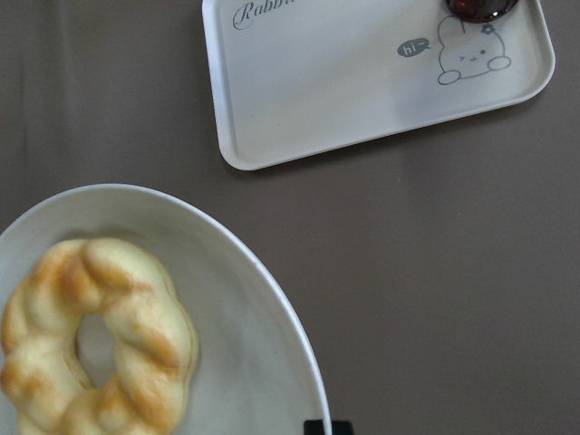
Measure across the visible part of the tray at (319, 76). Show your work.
Physical size: about 31.0 cm
Edges: (212, 84), (545, 84)
Size in the image = 545 - 212 = 333 px
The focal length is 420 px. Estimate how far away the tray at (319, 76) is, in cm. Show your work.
Depth = focal length * physical size / size in the image = 420 * 31.0 / 333 = 39.1 cm
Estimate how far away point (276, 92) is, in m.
0.43
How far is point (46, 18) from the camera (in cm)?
55.1
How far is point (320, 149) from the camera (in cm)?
39.8
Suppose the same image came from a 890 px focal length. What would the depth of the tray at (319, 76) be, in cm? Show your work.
Depth = focal length * physical size / size in the image = 890 * 31.0 / 333 = 82.9 cm
